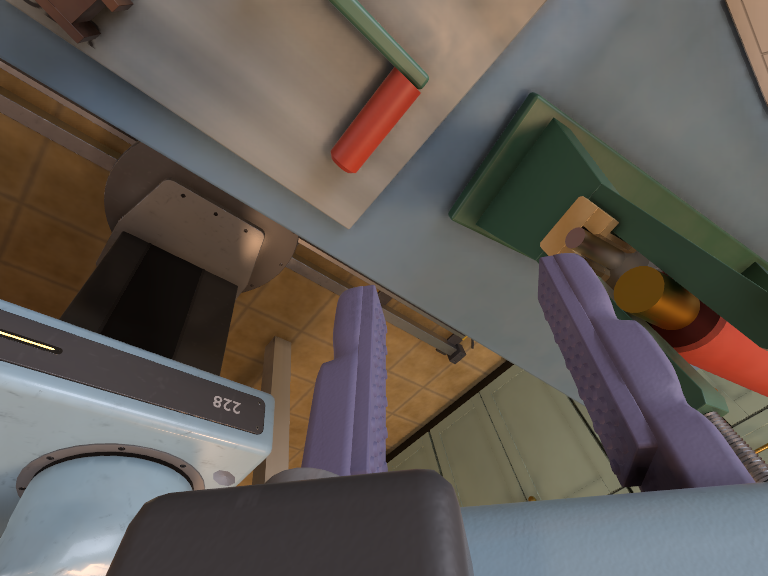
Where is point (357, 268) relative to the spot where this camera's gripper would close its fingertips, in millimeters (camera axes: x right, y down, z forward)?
(-23, -22, 226)

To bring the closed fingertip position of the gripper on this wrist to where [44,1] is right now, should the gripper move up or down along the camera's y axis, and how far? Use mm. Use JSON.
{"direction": "up", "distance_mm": 139}

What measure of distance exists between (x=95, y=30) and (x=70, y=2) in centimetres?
2.2

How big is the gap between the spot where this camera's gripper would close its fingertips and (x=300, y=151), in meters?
0.187

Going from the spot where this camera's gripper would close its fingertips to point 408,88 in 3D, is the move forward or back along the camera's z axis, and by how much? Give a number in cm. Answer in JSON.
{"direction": "forward", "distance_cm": 11.7}

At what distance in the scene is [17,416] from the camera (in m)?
0.326

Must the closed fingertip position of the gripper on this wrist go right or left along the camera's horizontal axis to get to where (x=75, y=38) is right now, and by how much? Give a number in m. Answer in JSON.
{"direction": "left", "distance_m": 0.153}

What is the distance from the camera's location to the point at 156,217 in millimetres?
911

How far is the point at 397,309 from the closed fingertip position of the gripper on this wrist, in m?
1.444

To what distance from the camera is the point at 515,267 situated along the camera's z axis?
1.228ft

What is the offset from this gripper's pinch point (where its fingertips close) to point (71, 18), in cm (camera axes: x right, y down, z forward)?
(-15.1, -13.5, 7.3)

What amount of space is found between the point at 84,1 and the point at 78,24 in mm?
15

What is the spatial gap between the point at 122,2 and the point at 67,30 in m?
0.030

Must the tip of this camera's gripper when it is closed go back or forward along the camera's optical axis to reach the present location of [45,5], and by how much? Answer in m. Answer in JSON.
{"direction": "forward", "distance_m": 0.069}

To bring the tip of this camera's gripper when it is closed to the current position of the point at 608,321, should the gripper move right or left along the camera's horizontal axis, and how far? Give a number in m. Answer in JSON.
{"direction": "right", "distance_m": 0.049}

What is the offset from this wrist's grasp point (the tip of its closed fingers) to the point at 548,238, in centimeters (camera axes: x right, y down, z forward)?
(9.8, -3.4, 11.7)

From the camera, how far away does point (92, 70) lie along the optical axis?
231 millimetres

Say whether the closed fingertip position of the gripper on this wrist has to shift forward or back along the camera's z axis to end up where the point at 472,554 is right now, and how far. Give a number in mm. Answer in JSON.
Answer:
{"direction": "back", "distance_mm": 72}

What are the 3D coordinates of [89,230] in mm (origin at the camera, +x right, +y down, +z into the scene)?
(-868, -170, 1171)

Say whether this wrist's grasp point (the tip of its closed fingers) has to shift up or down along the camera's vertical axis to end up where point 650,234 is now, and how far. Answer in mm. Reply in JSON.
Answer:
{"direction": "up", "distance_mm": 30}
